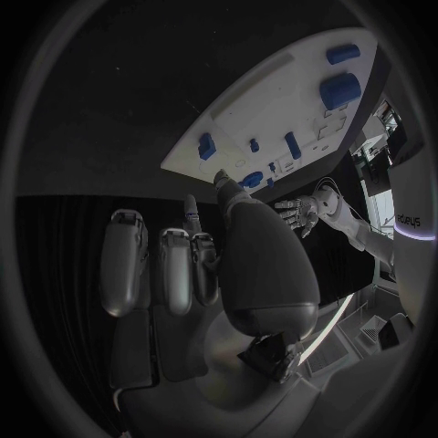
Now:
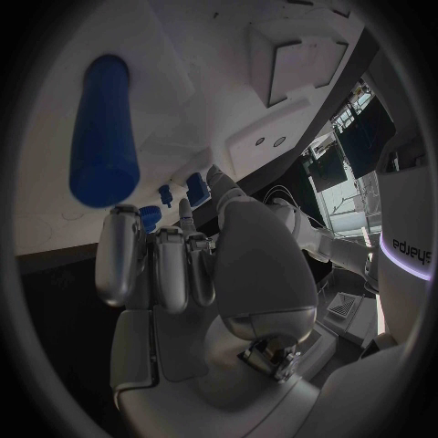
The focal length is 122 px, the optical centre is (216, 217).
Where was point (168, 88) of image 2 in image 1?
[295, 138]
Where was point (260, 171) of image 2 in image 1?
[314, 164]
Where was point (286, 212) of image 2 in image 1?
[330, 193]
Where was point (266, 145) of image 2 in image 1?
[317, 150]
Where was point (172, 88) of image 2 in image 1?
[296, 138]
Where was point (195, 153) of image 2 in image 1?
[289, 152]
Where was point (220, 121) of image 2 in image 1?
[300, 142]
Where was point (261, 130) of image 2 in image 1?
[315, 145]
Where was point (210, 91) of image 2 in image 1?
[300, 135]
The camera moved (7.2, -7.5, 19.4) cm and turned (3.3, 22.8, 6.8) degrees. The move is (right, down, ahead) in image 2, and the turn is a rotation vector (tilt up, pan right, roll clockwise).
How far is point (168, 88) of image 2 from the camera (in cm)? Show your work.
Match in image 1: (295, 138)
Lens distortion: too large to triangulate
Depth ≈ 4.0 cm
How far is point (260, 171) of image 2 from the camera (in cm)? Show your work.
Match in image 1: (314, 164)
Lens distortion: too large to triangulate
Depth ≈ 30.0 cm
